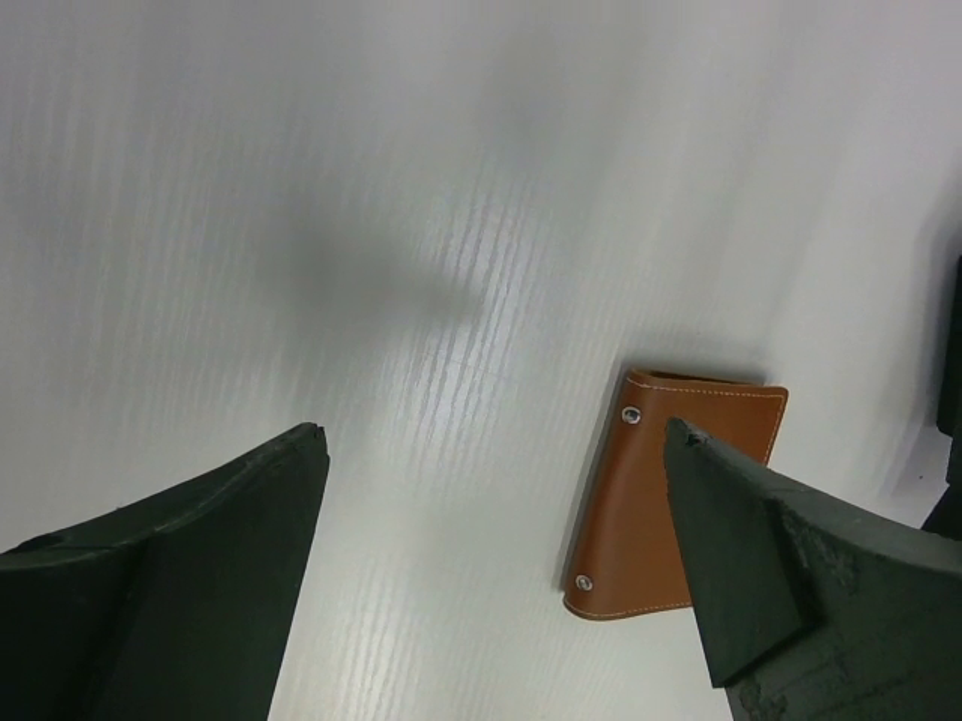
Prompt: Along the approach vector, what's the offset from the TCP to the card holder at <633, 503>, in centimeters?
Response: Looks like 2.2 centimeters.

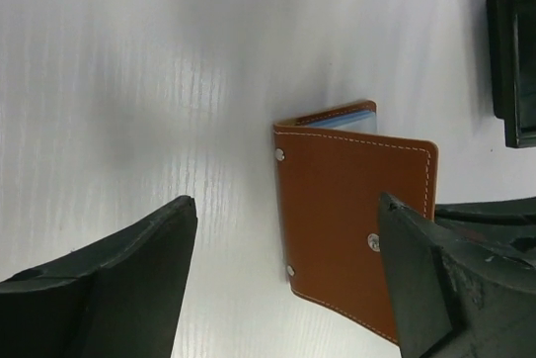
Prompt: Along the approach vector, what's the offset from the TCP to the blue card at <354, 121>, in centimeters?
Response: Looks like 7.8 centimeters.

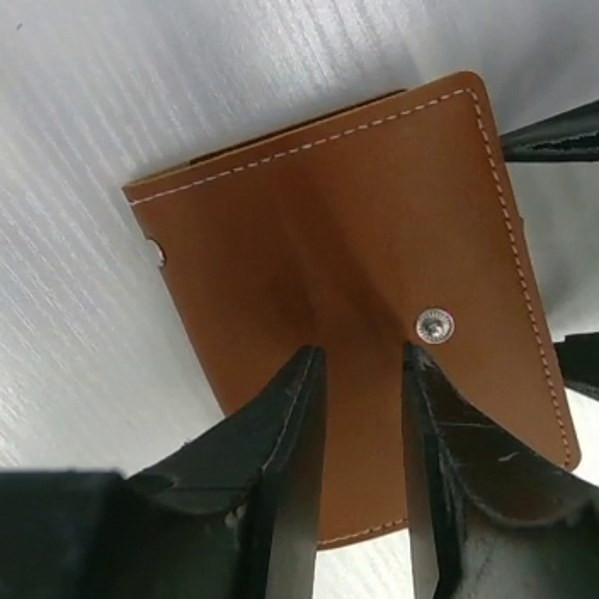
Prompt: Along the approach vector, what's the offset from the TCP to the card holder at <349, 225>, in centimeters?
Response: Looks like 2.0 centimeters.

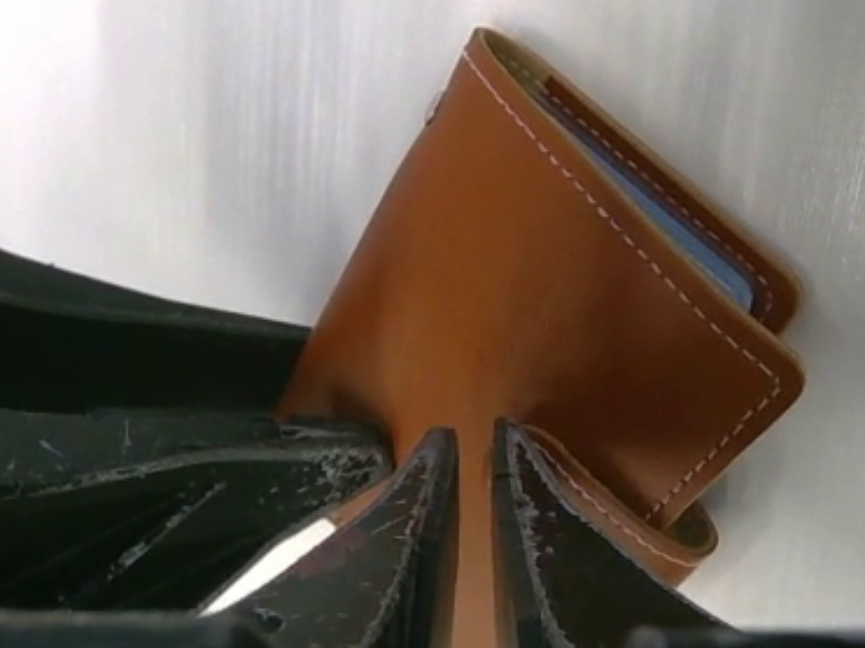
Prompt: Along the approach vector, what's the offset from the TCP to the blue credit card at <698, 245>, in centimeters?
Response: Looks like 2.3 centimeters.

